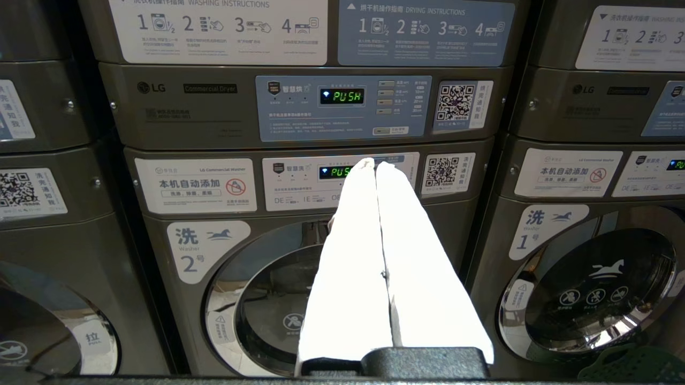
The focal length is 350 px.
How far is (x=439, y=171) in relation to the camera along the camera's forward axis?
67.0cm

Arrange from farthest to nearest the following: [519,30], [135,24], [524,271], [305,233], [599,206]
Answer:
1. [524,271]
2. [599,206]
3. [305,233]
4. [519,30]
5. [135,24]

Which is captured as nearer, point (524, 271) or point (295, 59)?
point (295, 59)

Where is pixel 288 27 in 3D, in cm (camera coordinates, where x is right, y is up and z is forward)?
(-7.5, 23.6, 48.5)

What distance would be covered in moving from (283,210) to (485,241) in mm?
475

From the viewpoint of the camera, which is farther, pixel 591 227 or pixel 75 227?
pixel 591 227

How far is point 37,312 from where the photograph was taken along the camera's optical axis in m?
0.683

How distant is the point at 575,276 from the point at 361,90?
0.732 metres

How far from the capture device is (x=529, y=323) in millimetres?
925

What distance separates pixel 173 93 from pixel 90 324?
0.542m

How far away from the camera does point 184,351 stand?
0.881 meters

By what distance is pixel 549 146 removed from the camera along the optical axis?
0.663 m

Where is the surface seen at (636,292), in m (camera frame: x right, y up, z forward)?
(0.793, -0.258, 0.940)

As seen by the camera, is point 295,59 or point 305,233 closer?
point 295,59

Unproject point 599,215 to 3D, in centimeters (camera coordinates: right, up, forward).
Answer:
(55.8, -3.9, 75.6)

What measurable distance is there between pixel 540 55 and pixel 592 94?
0.119m

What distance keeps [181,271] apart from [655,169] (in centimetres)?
97.2

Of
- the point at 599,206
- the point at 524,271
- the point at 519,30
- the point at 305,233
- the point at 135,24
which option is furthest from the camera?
the point at 524,271

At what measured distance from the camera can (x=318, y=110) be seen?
554mm

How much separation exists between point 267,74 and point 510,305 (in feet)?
2.579

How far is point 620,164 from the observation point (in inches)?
27.22

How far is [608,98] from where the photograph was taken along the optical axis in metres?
0.617

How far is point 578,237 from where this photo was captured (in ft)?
2.594
